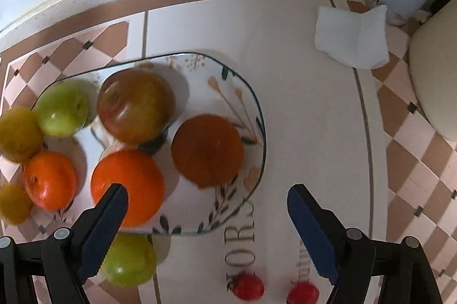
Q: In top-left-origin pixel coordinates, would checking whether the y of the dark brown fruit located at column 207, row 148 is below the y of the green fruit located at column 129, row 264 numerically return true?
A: yes
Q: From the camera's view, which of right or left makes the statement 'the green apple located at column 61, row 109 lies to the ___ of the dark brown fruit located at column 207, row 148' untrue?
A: right
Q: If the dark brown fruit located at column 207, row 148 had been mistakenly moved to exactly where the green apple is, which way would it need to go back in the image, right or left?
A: right
